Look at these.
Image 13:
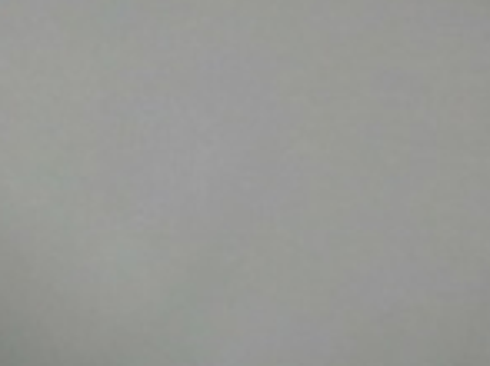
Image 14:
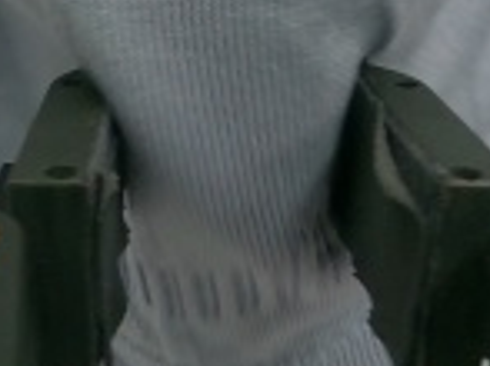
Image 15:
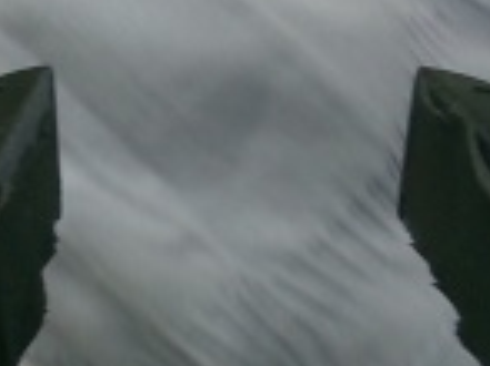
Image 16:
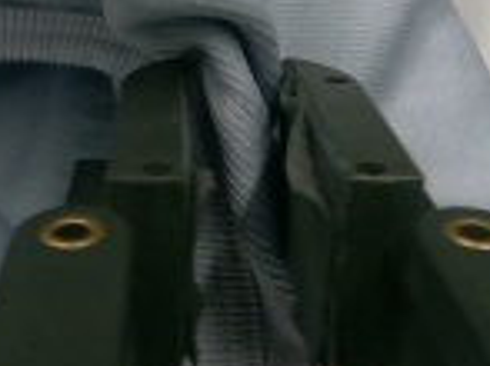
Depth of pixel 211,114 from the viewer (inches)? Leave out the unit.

3.9

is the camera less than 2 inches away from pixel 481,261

No.

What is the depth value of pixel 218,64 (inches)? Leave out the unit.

3.8

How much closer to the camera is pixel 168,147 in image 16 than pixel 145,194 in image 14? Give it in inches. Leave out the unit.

0.9

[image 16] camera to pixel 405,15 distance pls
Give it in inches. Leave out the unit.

5.2

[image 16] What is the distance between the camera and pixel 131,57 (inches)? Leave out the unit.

4.0

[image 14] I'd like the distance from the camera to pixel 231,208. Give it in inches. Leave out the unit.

4.0

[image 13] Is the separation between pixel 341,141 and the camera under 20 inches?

Yes.

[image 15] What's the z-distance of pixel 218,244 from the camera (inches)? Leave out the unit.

7.1

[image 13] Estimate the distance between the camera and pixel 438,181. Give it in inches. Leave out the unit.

9.8

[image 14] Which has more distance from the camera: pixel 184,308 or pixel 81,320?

pixel 184,308

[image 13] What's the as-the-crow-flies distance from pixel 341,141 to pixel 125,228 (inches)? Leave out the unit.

3.4

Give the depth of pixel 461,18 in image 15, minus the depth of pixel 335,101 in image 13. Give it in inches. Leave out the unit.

-2.6

